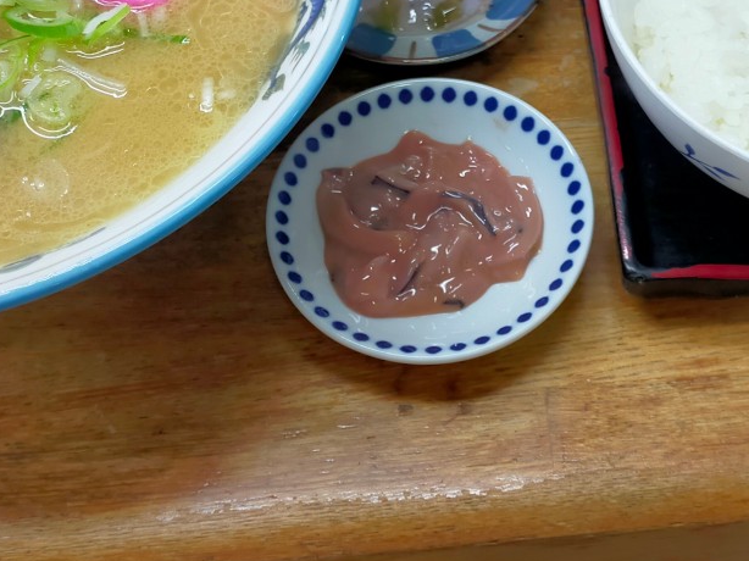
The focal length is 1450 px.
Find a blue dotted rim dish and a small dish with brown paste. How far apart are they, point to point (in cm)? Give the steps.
Blue dotted rim dish: at (447, 127), depth ≈ 43.6 cm
Small dish with brown paste: at (430, 221), depth ≈ 41.8 cm
Difference across the image ≈ 2.7 cm
Depth difference = 43.6 − 41.8 = 1.8 cm
Total distance = √(difference across the image² + depth difference²) = √(2.7² + 1.8²) = 3.2 cm
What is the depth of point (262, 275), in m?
0.415
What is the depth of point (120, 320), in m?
0.407
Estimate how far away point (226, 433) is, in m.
0.389
